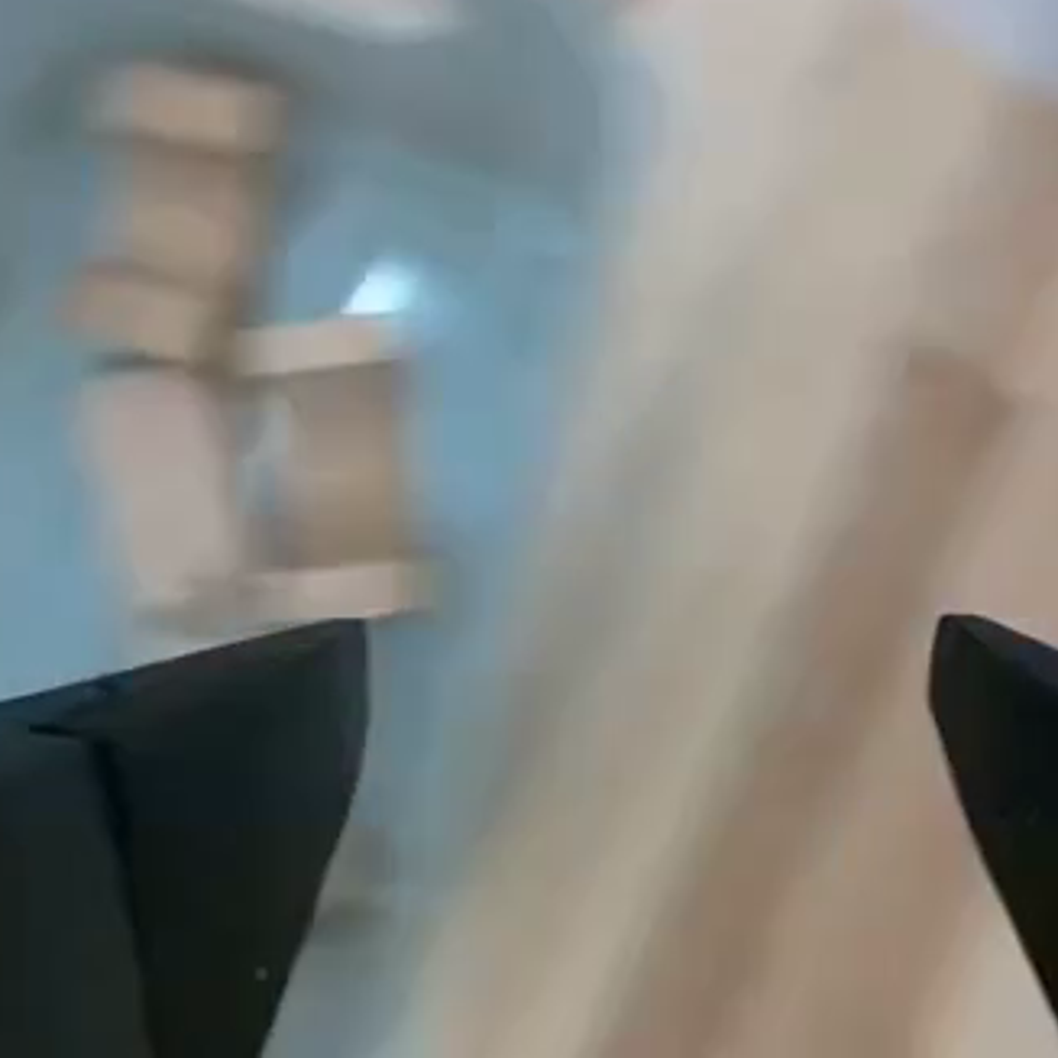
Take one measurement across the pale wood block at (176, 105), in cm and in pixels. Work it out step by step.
Actual size ≈ 4.2 cm
Opposite edges: (100, 93), (282, 123)
Apparent size = √((282 - 100)² + (123 - 93)²) = 184 px
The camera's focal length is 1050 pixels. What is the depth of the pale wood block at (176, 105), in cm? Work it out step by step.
Distance from the camera = focal length · actual size / apparent size = 1050 · 4.2 / 184 = 24.0 cm
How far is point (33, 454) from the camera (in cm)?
23.5
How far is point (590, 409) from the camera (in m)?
0.248
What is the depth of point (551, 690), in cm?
24.2
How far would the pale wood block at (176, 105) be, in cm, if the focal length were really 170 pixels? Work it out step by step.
Distance from the camera = focal length · actual size / apparent size = 170 · 4.2 / 184 = 3.9 cm
